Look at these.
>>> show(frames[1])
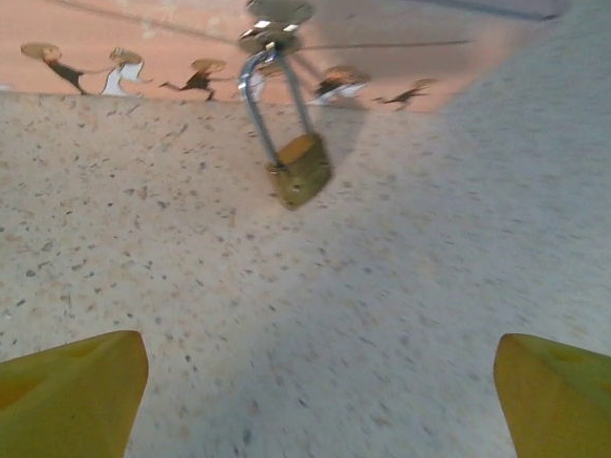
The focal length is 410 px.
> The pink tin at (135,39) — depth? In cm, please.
about 14.5 centimeters
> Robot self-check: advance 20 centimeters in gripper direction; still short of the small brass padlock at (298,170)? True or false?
false
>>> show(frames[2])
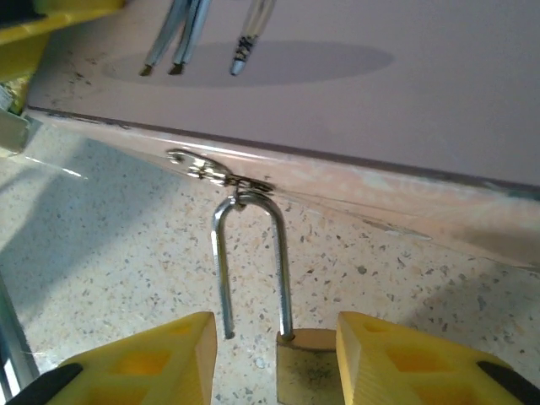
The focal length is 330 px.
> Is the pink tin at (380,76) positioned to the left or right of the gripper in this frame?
right
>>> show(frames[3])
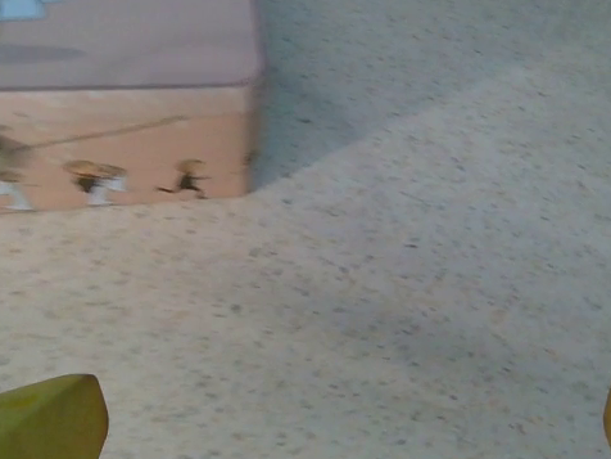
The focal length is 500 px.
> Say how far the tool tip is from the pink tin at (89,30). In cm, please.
about 19.3 centimeters
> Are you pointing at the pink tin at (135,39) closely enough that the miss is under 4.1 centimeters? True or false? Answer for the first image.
false
